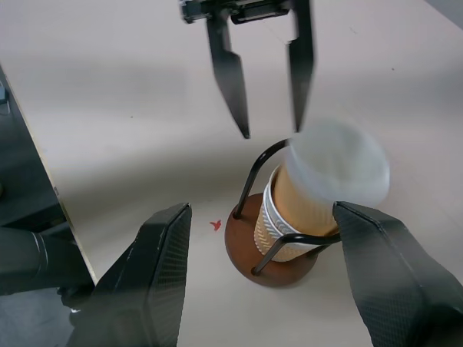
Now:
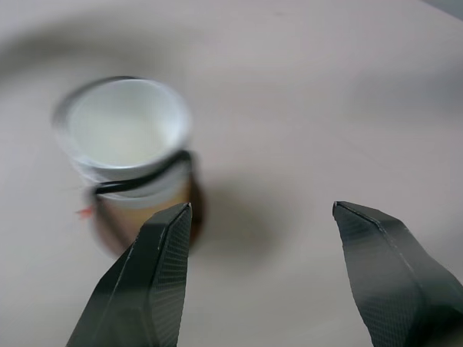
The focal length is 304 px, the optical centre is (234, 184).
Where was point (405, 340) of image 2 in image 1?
on the gripper
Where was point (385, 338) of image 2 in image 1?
on the gripper
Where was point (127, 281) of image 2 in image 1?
on the gripper
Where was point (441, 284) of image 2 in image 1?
on the gripper
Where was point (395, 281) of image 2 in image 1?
on the gripper
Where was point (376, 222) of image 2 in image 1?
on the gripper
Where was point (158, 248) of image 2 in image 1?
on the gripper
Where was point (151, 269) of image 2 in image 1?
on the gripper
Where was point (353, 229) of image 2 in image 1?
on the gripper
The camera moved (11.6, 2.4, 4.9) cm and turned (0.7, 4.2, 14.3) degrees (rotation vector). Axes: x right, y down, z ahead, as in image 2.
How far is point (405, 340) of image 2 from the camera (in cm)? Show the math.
In image 1: it moves with the camera, so can't triangulate
Estimated depth ≈ 6.4 cm
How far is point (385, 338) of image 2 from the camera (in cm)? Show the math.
In image 1: it moves with the camera, so can't triangulate
Estimated depth ≈ 7.0 cm
